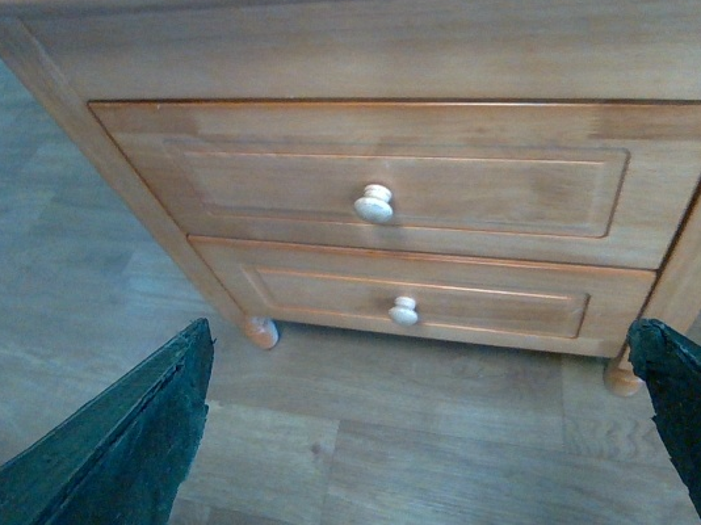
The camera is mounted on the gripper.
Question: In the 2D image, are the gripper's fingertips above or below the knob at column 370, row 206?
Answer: below

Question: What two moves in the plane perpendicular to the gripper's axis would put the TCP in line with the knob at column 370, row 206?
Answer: 1.0 cm to the left, 9.0 cm down

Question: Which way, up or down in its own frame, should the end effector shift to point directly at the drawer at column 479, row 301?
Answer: down

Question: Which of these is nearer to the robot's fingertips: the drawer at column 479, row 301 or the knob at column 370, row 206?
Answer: the knob

